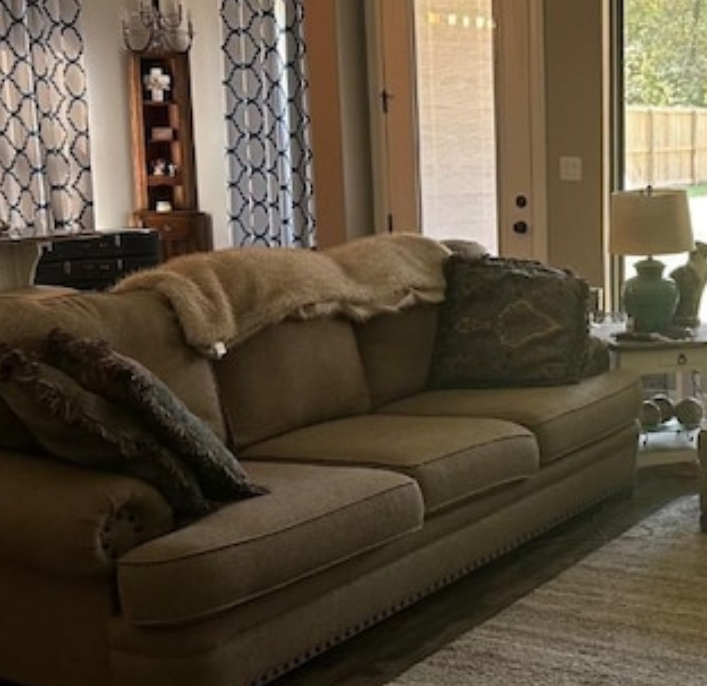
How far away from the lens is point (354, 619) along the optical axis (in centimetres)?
362

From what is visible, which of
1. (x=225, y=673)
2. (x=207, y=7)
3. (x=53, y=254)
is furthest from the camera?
(x=207, y=7)

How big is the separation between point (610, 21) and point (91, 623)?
4.36m

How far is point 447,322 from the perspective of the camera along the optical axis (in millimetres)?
4950

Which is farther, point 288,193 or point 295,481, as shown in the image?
point 288,193

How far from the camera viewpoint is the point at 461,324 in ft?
16.1

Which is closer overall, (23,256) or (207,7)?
(23,256)

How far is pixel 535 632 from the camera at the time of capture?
3720 millimetres

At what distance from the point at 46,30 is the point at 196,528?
6.16m

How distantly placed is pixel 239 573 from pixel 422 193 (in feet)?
13.6

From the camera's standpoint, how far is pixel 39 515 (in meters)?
3.19

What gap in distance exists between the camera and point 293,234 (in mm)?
9436

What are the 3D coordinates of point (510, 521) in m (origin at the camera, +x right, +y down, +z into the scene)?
(0.50, 0.57, 4.29)

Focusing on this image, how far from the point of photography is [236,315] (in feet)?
13.8

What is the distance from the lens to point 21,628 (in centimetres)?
340

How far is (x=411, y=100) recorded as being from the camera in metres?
6.96

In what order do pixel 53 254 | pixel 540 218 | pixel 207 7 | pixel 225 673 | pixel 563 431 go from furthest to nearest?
pixel 207 7, pixel 53 254, pixel 540 218, pixel 563 431, pixel 225 673

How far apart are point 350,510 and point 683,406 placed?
8.06ft

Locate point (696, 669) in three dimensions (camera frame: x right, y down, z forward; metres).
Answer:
(0.88, 0.84, 3.41)

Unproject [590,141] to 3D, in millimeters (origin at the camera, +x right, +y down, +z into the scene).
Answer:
(1159, -989, 6566)

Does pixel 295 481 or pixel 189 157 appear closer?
pixel 295 481

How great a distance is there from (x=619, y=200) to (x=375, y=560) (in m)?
2.25

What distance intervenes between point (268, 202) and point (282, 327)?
16.8 ft
